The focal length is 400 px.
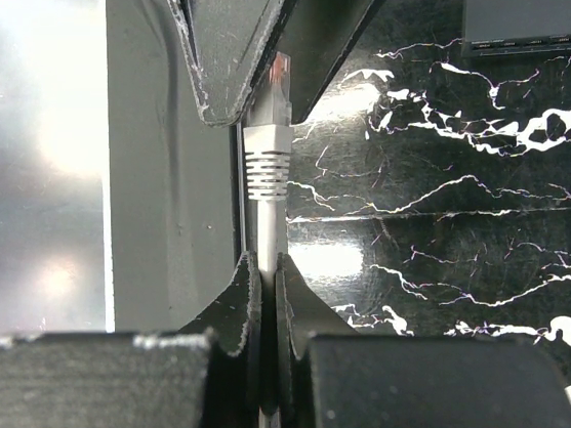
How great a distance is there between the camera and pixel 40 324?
375mm

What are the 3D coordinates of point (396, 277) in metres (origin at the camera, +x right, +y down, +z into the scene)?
(0.077, 0.045, 0.283)

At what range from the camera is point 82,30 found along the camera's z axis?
37.1cm

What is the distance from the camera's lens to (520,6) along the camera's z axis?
0.241 meters

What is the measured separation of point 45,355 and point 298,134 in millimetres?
285

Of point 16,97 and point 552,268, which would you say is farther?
point 16,97

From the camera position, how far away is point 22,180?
388 mm

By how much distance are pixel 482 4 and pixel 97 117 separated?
31.8 cm

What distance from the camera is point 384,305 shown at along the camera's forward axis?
28.5 cm

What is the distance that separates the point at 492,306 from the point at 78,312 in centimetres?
34.0

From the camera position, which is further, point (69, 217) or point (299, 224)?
point (69, 217)

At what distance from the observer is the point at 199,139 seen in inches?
13.00

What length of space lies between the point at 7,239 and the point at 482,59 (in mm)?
448

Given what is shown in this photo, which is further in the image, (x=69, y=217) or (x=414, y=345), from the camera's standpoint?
(x=69, y=217)

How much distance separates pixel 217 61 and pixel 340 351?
87 millimetres

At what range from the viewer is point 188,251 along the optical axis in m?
0.330

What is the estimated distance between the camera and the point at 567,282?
253 mm

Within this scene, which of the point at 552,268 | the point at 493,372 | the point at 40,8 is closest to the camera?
the point at 493,372

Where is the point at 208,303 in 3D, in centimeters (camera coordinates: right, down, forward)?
(-6.1, 7.1, 31.7)

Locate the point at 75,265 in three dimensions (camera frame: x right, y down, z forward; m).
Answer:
(-0.194, 0.048, 0.364)

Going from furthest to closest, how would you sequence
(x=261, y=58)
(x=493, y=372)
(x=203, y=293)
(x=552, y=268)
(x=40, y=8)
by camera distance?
(x=40, y=8) > (x=203, y=293) > (x=552, y=268) > (x=261, y=58) > (x=493, y=372)

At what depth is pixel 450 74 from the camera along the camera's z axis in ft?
0.905

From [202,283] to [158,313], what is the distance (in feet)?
0.163
